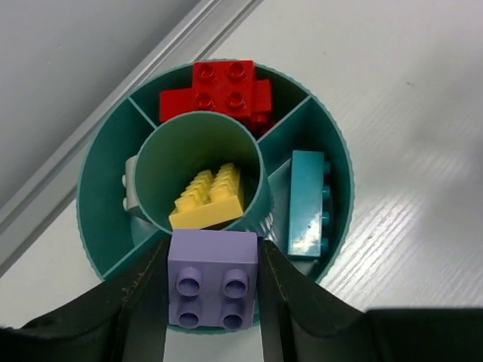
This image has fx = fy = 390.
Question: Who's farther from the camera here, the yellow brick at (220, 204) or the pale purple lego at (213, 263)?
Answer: I'd go with the yellow brick.

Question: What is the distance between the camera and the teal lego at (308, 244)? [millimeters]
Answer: Roughly 222 mm from the viewpoint.

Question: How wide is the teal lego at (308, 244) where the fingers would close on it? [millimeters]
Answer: 19 mm wide.

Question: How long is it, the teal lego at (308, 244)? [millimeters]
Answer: It comes to about 64 mm.

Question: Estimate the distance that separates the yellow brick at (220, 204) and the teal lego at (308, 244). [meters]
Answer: I'd say 0.076 m.

